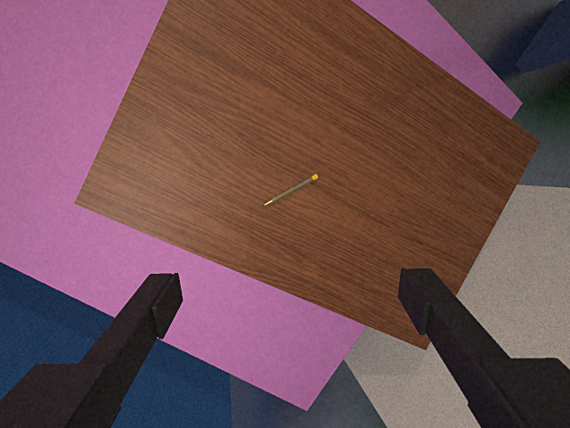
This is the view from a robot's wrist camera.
Along the camera's viewing axis, the pen at (291, 189) is 416 millimetres out.
The estimated depth of point (44, 354) from the camera is 551 millimetres.
The picture puts point (511, 81) at a depth of 1521 millimetres.
Judging by eye, point (44, 234) is 368 millimetres from the camera.
The distance separating point (463, 226) and the pen at (291, 189) is roughly 305 millimetres.
Going straight from point (480, 189) to point (44, 354) covers 840 millimetres.
Relative to point (463, 226), point (442, 366) is further back by 134 millimetres.
Of the two, point (480, 189) and point (301, 99), the farther is point (480, 189).
